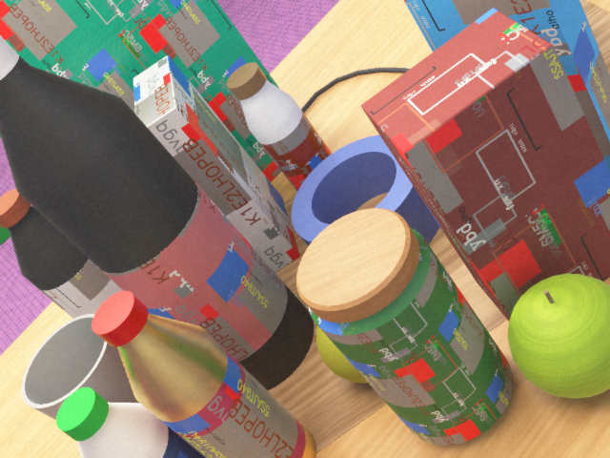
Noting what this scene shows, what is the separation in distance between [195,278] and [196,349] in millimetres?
80

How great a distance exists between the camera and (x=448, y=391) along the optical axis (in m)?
0.488

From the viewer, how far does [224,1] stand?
3.275 m

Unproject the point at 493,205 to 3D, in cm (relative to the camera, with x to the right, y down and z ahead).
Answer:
(10.7, -1.3, 48.8)

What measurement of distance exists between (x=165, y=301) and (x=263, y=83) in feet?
0.680

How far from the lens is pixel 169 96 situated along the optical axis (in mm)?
642

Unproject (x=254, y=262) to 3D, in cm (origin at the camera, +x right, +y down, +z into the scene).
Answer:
(-3.6, 2.4, 61.2)

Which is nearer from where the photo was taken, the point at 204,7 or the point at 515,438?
the point at 515,438

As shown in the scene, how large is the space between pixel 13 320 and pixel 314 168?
6.637 feet

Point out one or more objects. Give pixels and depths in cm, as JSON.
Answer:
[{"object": "box", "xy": [214, 160], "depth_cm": 65.8}]

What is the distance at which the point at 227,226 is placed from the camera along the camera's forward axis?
596 millimetres

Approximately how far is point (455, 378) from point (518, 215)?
0.332 ft

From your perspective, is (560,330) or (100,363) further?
(100,363)

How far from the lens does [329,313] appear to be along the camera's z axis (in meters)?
0.450

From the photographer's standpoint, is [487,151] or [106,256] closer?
[487,151]

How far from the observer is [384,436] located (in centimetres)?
56.2

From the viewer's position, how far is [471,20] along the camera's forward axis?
20.93 inches

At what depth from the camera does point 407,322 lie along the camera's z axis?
0.451m
